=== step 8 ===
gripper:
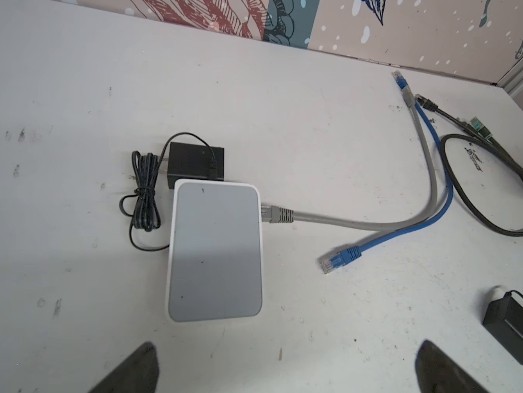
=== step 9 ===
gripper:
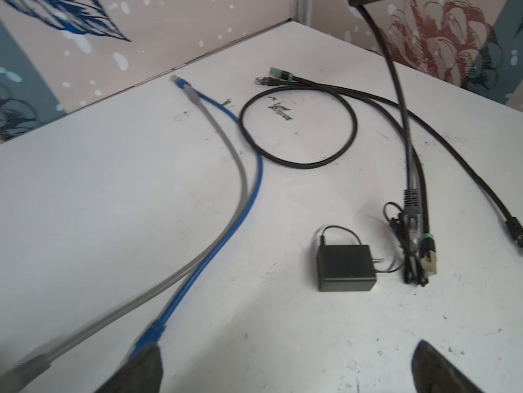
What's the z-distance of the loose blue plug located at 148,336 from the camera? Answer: around 21.9 cm
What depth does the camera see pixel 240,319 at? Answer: around 23.2 cm
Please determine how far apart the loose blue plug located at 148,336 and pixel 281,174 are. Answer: around 21.2 cm
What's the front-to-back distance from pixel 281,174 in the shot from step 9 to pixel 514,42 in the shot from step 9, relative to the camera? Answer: around 8.5 cm
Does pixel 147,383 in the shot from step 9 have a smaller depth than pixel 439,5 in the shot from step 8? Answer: yes
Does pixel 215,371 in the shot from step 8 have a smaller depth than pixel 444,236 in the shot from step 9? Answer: yes
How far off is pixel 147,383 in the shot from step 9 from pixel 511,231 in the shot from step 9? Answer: around 36.1 cm
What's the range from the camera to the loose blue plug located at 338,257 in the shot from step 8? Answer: around 24.4 cm
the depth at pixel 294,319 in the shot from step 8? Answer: around 21.7 cm
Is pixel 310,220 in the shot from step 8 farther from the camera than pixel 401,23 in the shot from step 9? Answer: no
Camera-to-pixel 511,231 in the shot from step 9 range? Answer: around 26.6 cm
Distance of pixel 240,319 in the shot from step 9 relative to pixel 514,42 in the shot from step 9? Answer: around 60.7 cm
